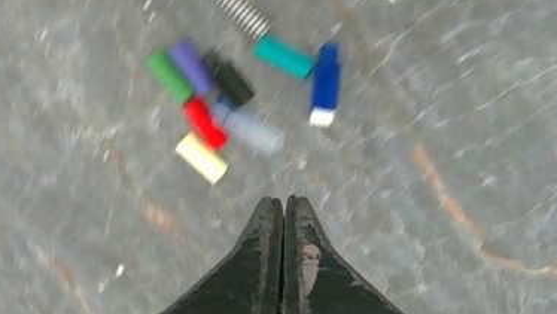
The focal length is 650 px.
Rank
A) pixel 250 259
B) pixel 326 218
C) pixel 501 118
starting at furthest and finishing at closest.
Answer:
1. pixel 326 218
2. pixel 501 118
3. pixel 250 259

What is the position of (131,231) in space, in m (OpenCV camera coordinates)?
(-0.094, 0.047, 0.418)

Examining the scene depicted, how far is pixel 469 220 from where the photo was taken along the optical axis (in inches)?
13.64

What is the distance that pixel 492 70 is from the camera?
0.308 meters

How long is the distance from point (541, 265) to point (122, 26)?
0.263 metres

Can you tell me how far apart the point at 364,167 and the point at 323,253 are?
0.248 m

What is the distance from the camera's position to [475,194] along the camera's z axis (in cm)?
33.8

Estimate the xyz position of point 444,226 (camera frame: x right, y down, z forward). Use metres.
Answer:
(0.091, 0.038, 0.352)

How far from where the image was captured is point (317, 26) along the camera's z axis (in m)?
0.324

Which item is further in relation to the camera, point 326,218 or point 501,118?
point 326,218

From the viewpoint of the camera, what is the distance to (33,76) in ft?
1.274

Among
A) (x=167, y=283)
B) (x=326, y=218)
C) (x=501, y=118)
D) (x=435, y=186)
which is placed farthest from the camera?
(x=167, y=283)

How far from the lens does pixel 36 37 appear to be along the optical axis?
1.233 feet

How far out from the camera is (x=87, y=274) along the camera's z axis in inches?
17.56

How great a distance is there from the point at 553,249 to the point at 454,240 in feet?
0.167

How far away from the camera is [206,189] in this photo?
0.387 metres

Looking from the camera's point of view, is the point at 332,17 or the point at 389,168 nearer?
the point at 332,17

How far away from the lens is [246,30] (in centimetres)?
33.6

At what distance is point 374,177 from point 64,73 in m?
0.191

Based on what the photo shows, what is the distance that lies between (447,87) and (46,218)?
0.903 ft

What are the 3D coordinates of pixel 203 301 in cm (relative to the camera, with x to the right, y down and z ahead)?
(-1.0, 1.9, 8.9)

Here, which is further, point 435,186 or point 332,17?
point 435,186

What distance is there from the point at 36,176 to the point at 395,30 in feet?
0.824
